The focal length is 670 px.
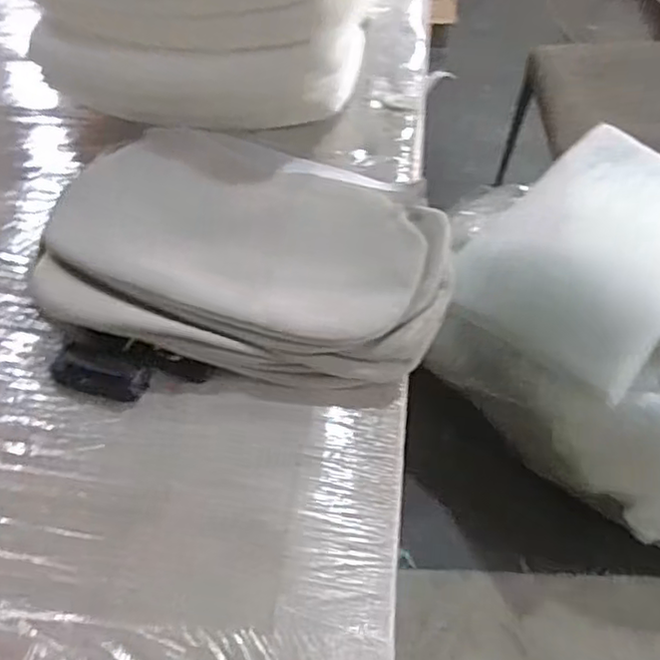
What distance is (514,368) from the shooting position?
132.3 cm

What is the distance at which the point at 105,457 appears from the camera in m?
0.686

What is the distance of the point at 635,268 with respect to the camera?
1.118 m

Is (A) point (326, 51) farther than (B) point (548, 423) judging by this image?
No

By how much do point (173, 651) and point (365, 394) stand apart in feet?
1.025

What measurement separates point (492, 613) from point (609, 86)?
1.194 meters

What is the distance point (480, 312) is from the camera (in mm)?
1364

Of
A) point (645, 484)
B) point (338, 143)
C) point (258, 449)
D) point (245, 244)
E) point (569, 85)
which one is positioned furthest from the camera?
point (569, 85)

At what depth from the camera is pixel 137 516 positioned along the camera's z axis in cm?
65.7

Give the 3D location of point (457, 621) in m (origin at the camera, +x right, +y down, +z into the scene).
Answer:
(0.257, 0.591, 1.348)

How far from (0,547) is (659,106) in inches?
60.59

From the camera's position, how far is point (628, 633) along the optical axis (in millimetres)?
1291

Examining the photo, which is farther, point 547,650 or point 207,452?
point 547,650

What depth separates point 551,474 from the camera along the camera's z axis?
1322mm

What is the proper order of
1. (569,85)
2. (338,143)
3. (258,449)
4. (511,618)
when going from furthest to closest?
1. (569,85)
2. (511,618)
3. (338,143)
4. (258,449)

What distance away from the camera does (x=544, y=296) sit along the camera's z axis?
1249 millimetres

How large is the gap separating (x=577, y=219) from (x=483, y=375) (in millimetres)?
366

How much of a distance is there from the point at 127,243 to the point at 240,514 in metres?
0.352

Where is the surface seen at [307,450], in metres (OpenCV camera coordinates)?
(-0.023, 0.125, 0.695)

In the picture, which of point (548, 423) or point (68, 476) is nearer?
point (68, 476)

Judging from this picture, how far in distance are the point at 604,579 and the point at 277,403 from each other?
38.12 inches

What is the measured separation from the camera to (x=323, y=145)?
3.319 ft

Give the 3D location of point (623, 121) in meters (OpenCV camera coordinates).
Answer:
(0.676, -0.481, 1.535)
